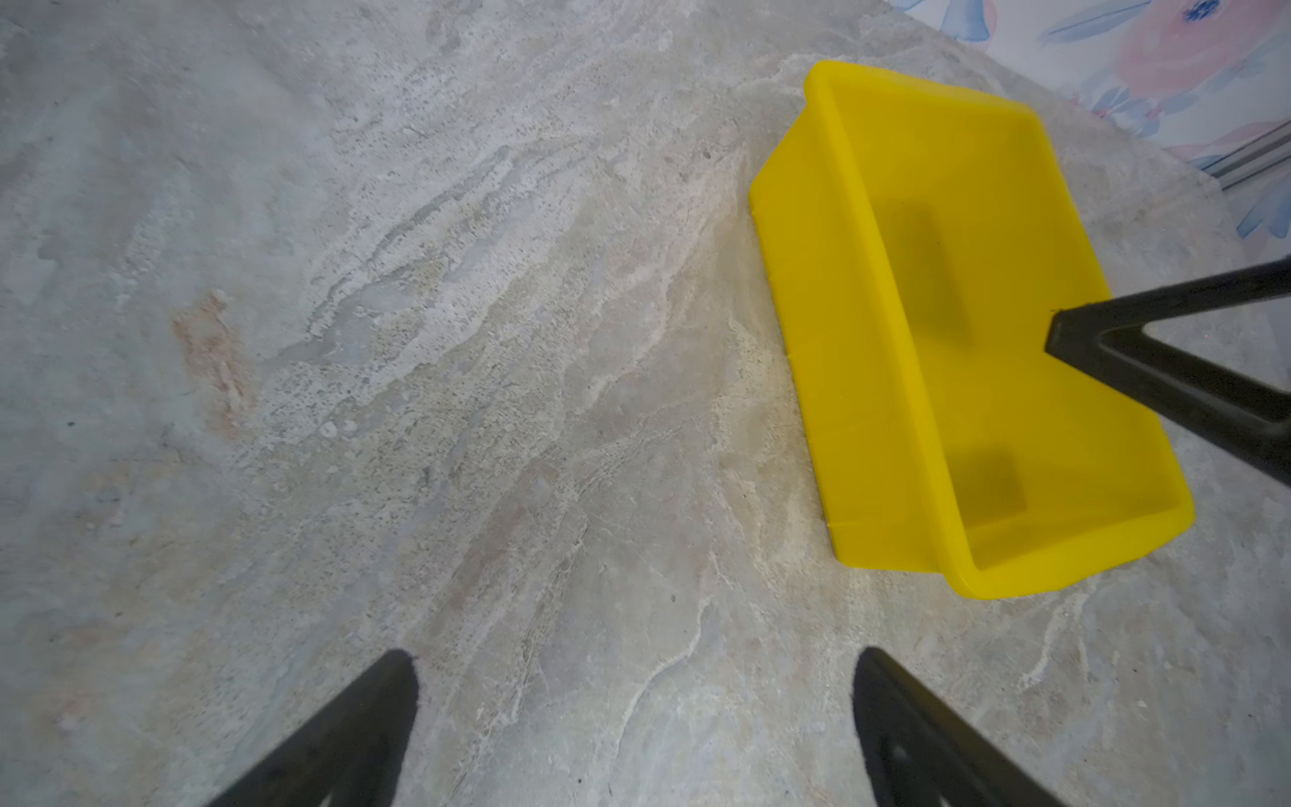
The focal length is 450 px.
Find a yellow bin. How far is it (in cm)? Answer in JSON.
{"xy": [997, 475], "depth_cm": 28.5}
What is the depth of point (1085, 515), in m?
0.249
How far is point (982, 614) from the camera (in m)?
0.260
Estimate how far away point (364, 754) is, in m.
0.076
